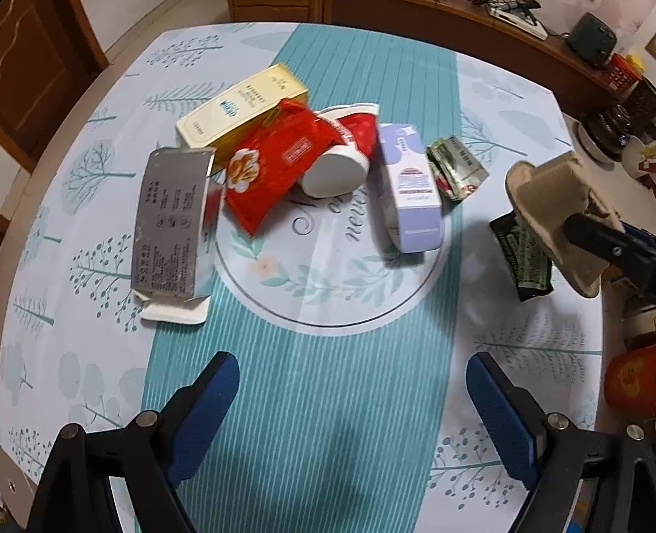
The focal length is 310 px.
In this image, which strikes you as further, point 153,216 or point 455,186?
point 455,186

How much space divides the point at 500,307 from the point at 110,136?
1.469ft

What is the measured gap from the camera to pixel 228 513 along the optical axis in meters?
0.169

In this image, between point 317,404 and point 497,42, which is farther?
point 497,42

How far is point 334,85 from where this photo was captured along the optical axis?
0.976ft

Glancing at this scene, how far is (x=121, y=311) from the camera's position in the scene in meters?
0.216

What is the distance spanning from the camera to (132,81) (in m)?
0.310

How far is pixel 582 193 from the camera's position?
0.129 metres

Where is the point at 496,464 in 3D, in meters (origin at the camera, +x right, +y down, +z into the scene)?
(0.133, 0.160, 0.183)

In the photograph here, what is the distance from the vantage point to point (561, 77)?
3.474ft

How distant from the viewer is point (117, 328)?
211 millimetres

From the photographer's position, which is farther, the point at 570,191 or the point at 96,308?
the point at 96,308

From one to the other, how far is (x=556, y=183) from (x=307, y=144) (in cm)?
16.3

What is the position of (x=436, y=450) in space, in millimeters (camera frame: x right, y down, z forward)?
(78, 136, 190)

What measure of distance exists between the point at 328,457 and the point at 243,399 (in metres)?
0.073

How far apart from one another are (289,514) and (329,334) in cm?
14.4

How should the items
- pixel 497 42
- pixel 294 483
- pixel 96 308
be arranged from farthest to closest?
pixel 497 42 > pixel 96 308 > pixel 294 483

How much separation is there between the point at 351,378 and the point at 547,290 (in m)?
0.157

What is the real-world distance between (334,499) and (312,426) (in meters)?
0.061

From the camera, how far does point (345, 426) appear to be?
196 millimetres

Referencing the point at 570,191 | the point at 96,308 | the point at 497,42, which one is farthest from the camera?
the point at 497,42

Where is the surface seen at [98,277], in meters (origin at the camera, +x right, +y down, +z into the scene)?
(-0.210, 0.008, 0.225)

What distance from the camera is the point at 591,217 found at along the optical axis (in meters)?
0.131
